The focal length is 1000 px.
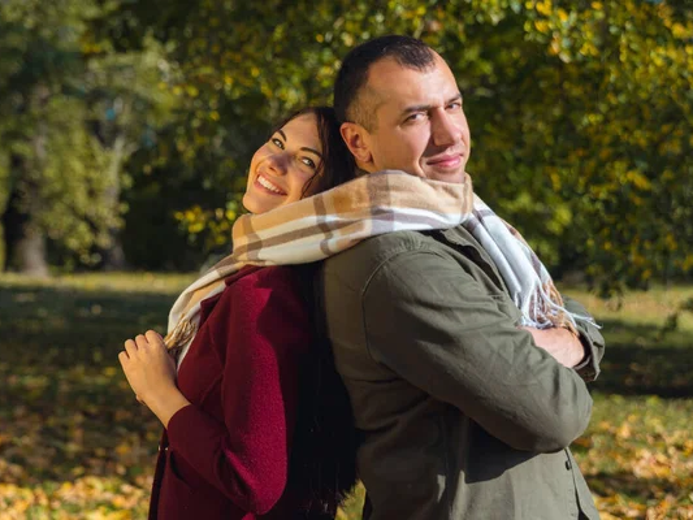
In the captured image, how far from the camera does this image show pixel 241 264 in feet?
6.85

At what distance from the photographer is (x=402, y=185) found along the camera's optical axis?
6.12 ft

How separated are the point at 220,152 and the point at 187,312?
24.2 ft

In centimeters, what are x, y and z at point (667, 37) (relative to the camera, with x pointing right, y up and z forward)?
(201, 140, 626)

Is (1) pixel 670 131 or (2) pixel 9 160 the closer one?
(1) pixel 670 131

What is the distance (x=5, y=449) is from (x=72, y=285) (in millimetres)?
14872

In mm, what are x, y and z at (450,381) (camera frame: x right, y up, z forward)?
(181, -212, 1740)

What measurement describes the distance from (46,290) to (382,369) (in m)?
18.6

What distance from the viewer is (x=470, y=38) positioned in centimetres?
760

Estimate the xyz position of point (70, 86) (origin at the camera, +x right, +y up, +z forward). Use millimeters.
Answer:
(-5580, 3514, 20148)

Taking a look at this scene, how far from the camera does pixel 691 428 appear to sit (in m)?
7.75

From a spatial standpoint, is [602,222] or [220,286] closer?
[220,286]

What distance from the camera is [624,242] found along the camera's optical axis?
7.39 m

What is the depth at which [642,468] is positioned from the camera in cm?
628

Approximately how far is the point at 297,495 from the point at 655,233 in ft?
20.7

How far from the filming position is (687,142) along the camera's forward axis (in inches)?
302

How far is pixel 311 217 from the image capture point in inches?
75.9

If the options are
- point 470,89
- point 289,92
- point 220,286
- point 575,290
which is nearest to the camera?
point 220,286

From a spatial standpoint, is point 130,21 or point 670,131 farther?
point 130,21

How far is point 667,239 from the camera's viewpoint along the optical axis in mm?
7592

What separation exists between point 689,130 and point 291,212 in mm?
6098

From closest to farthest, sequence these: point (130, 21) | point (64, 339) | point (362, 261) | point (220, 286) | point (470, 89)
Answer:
point (362, 261), point (220, 286), point (470, 89), point (130, 21), point (64, 339)

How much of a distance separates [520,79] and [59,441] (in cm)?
458
